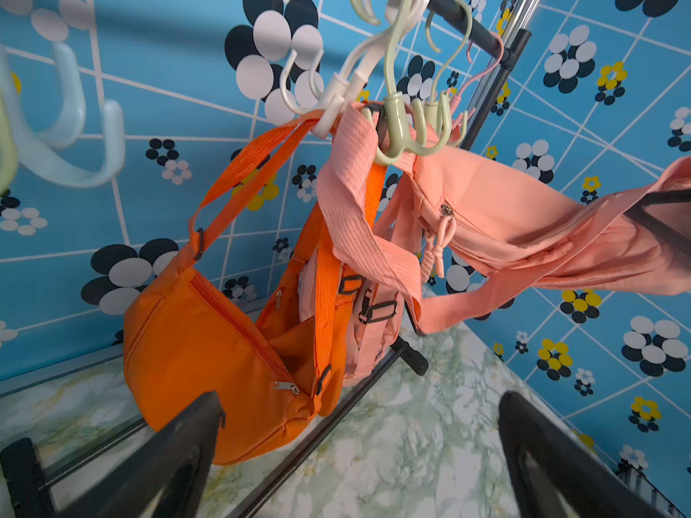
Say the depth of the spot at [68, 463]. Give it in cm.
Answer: 39.8
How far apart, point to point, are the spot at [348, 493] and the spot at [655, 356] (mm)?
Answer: 675
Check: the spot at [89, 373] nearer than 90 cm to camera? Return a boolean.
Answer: True
